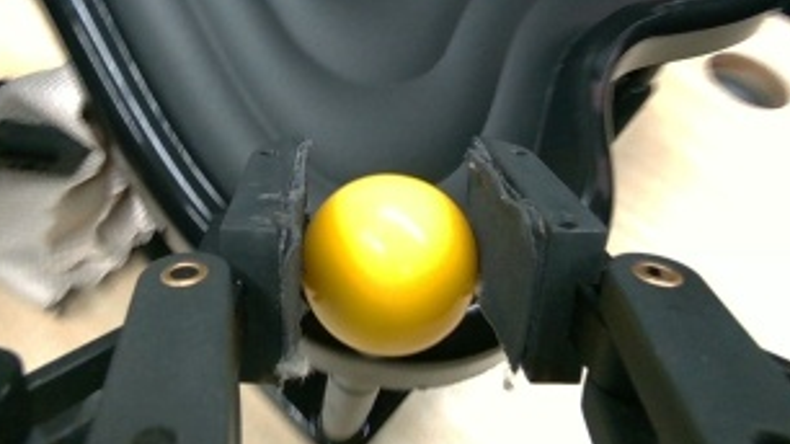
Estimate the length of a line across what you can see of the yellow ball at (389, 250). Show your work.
True size: about 3.0 cm
Edges: (389, 174), (389, 357)
Size in pixels = 357 - 174 = 183 px
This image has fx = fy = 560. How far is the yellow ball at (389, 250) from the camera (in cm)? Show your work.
Distance from the camera = focal length * true size / size in pixels = 560 * 3.0 / 183 = 9.2 cm
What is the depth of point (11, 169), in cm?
20.8
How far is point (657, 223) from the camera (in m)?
0.273
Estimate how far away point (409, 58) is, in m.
0.174
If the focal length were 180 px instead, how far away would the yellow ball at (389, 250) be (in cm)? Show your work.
Distance from the camera = focal length * true size / size in pixels = 180 * 3.0 / 183 = 3.0 cm
